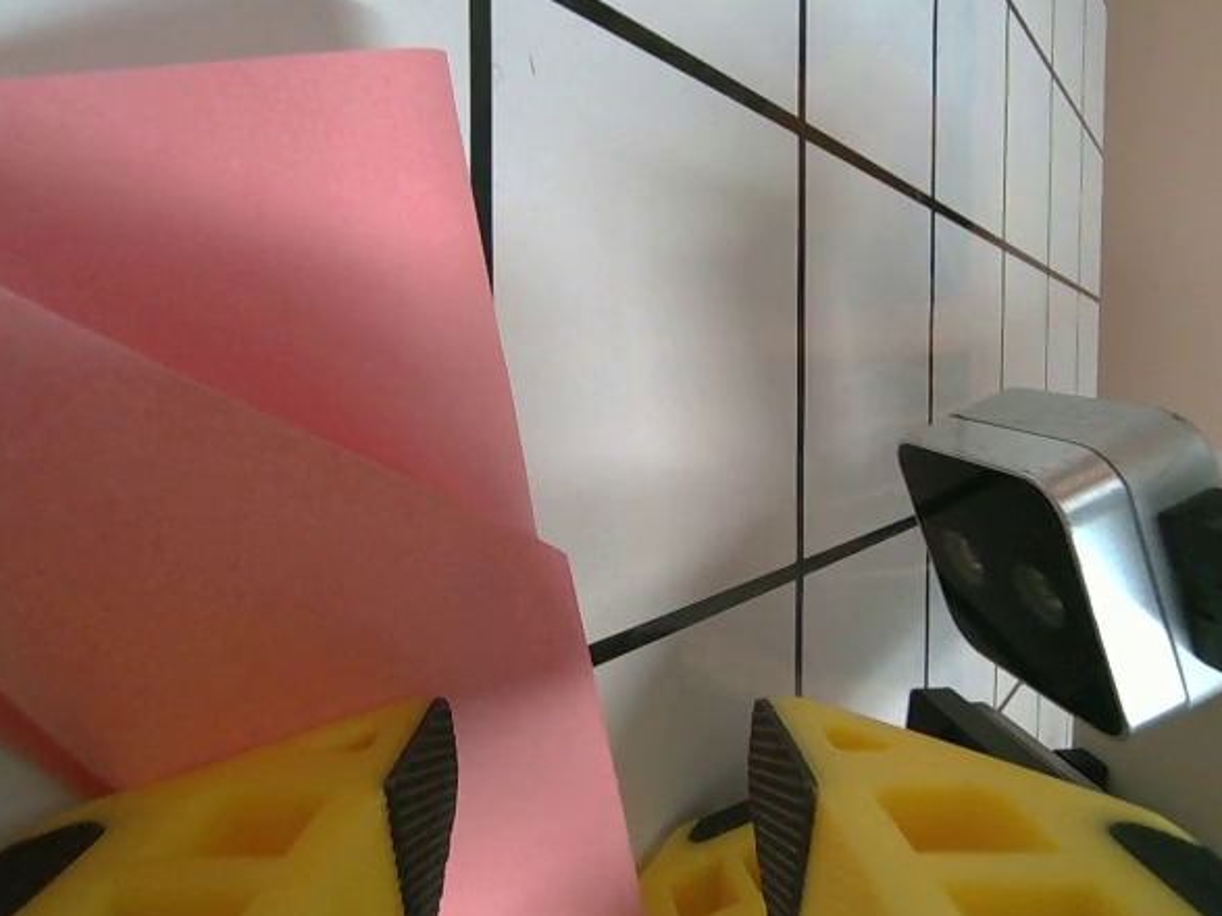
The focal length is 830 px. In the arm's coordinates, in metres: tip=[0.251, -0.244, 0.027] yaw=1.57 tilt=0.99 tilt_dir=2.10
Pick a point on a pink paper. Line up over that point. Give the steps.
Pink paper: pixel (184, 579)
Spot straight below the gripper: (510, 707)
Gap right in the picture ≈ -0.040 m
Gap up in the picture ≈ 0.022 m
Picture right, in the arm's axes = (cos(yaw), sin(yaw)) = (cos(1.57), sin(1.57)) = (0.001, 1.000)
Picture up, in the arm's axes = (-sin(yaw), cos(yaw)) = (-1.000, 0.001)
Move = gap right × picture right + gap up × picture up = -0.040 × (0.001, 1.000) + 0.022 × (-1.000, 0.001) = (-0.022, -0.040) m
Target = tip + move = (0.251, -0.244) + (-0.022, -0.040) = (0.229, -0.284) m
Length of the move = √((-0.022)² + (-0.040)²) = 0.046 m
Lined up before the move (within 0.02 m)? 0.046 ≥ 0.02, so no
